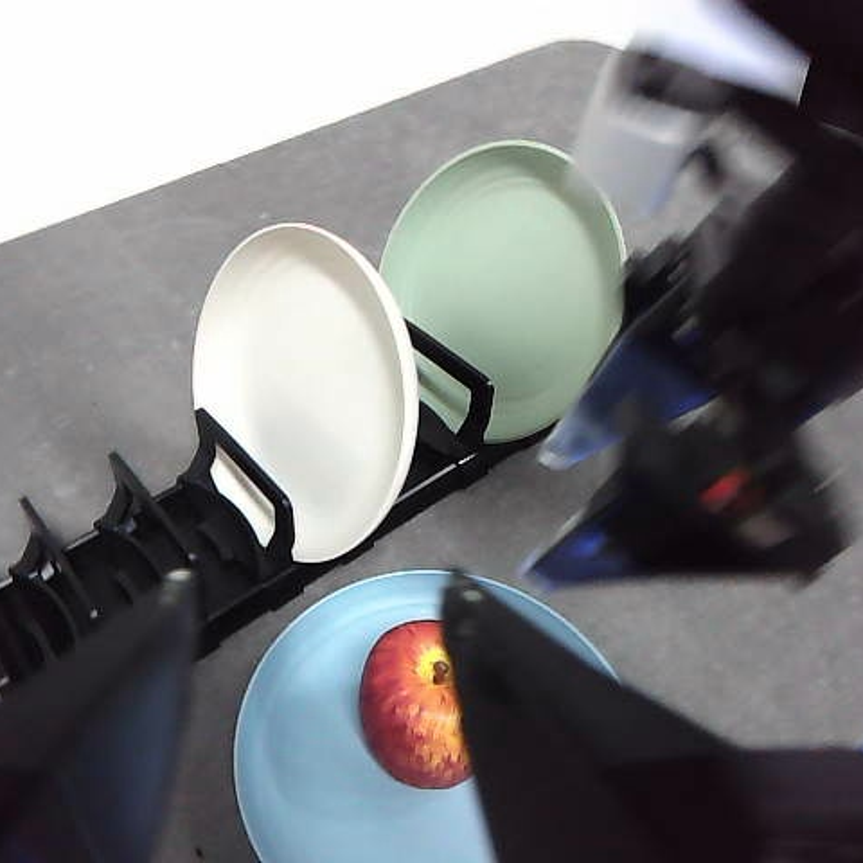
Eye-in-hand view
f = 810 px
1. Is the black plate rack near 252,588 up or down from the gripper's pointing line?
In the gripper's own frame, pointing straight at the black plate rack near 252,588 requires the gripper to move down.
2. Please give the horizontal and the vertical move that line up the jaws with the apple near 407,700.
Getting the TCP in line with the apple near 407,700 takes 1.5 in right and 6.9 in down.
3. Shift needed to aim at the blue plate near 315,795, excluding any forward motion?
To line the gripper up with the blue plate near 315,795, it should move 0.1 in left and 9.4 in down.
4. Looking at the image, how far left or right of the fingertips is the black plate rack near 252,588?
The lateral shift required before the jaws line up with the black plate rack near 252,588 is 1.6 in left.
